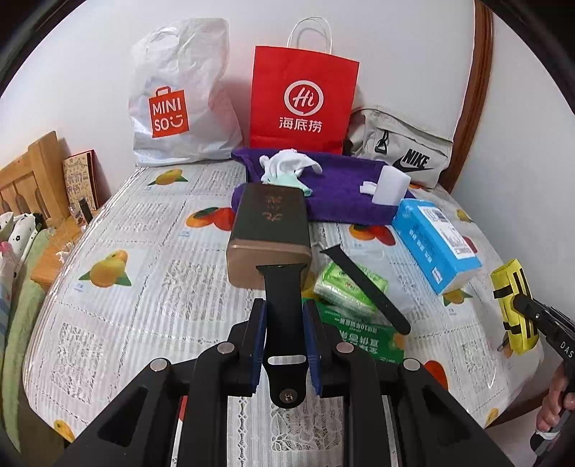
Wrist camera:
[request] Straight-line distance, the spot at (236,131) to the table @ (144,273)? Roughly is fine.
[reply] 0.37 metres
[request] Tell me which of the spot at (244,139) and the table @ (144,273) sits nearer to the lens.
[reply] the table @ (144,273)
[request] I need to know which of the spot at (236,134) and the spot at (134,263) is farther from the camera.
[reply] the spot at (236,134)
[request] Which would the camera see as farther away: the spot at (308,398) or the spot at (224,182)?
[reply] the spot at (224,182)
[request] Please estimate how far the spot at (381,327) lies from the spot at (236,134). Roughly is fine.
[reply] 0.47 metres
